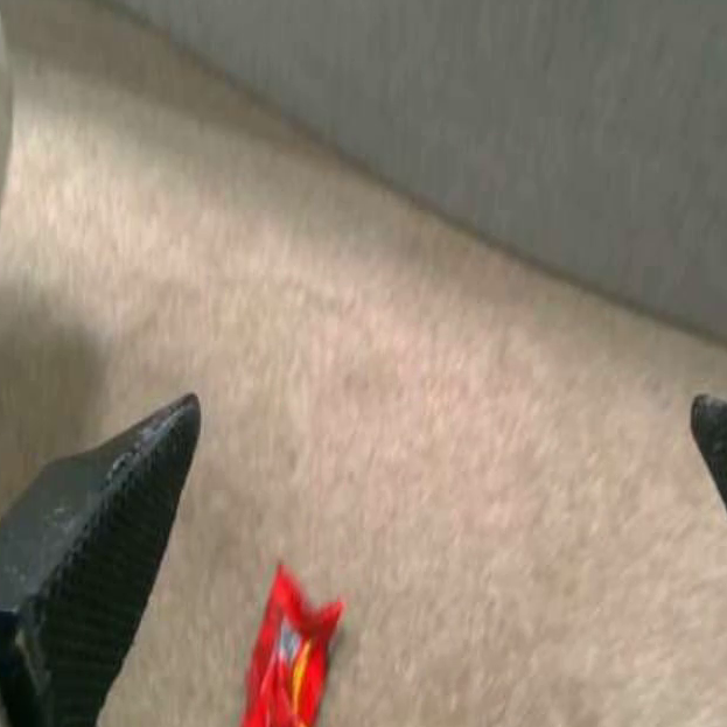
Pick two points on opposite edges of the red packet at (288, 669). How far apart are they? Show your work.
True span: about 3.8 cm
Opposite edges: (251, 662), (325, 676)
Span in pixels = sqrt((325 - 251)^2 + (676 - 662)^2) = 75 px
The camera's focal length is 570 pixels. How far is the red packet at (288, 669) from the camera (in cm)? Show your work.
Depth = focal length * true span / span in pixels = 570 * 3.8 / 75 = 28.9 cm
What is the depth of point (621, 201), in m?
0.348
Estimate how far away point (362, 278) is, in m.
0.443
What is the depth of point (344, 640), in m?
0.299
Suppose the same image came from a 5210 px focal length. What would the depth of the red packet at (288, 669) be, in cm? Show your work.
Depth = focal length * true span / span in pixels = 5210 * 3.8 / 75 = 264.0 cm
